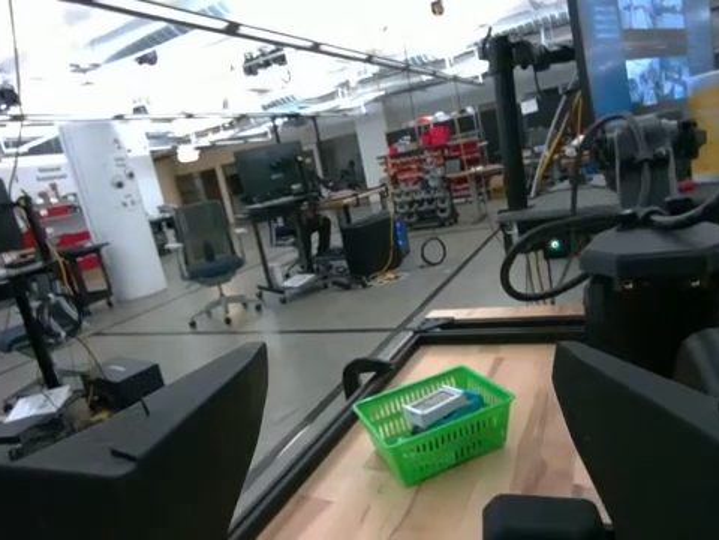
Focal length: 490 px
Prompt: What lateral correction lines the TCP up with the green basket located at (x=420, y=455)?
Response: right 40 millimetres

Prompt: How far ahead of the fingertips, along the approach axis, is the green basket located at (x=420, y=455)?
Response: 301 millimetres

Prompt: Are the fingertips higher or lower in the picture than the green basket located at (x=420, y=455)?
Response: higher

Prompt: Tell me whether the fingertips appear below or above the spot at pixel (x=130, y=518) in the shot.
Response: above

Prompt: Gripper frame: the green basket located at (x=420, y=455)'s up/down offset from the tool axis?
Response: down 283 millimetres

